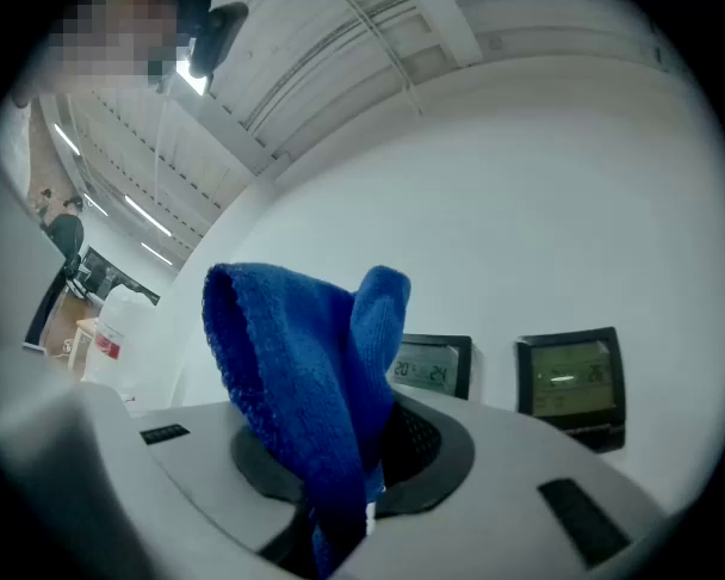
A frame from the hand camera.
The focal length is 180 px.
The additional distance from the camera to the spot at pixel (520, 388), beyond the blue cloth seen at (302, 386), is 4 centimetres.
The additional distance from the camera to the spot at pixel (235, 214), beyond the spot at pixel (454, 300), is 104 centimetres.
The additional distance from the camera to the spot at pixel (310, 171), beyond the spot at pixel (422, 152), is 83 centimetres.
The distance from the blue cloth seen at (302, 386) to the spot at pixel (259, 181) is 184 centimetres.
